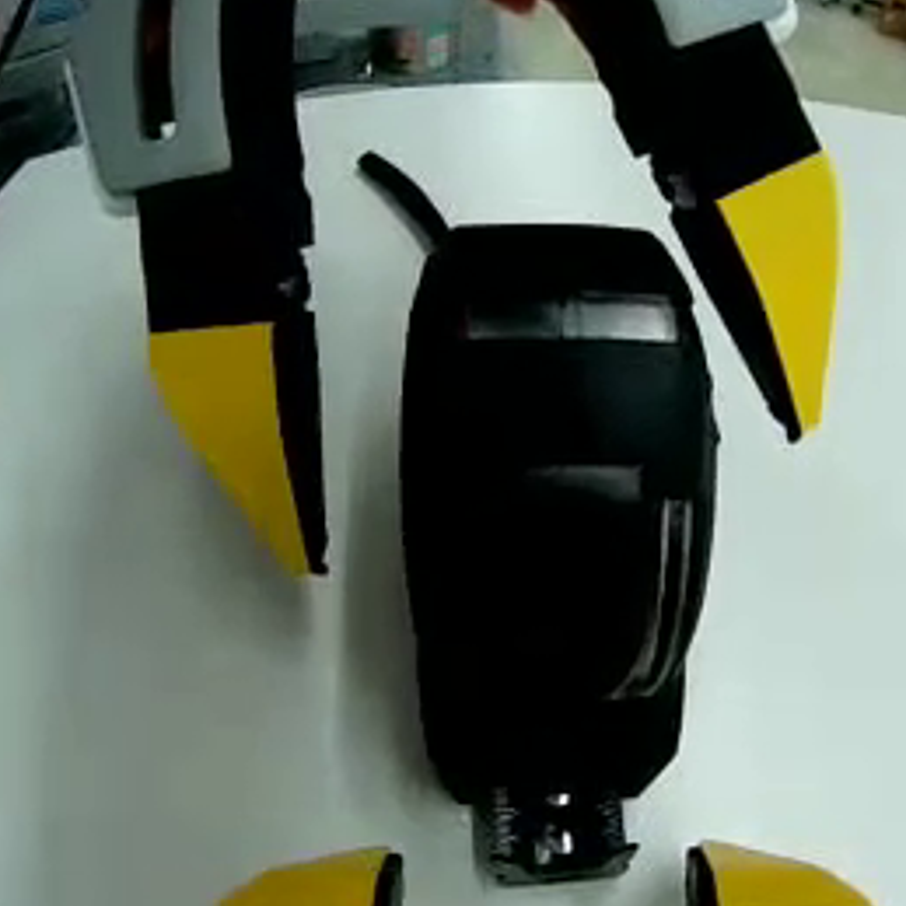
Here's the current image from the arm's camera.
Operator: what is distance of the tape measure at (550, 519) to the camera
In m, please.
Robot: 0.095m
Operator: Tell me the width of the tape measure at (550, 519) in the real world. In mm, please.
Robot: 43mm
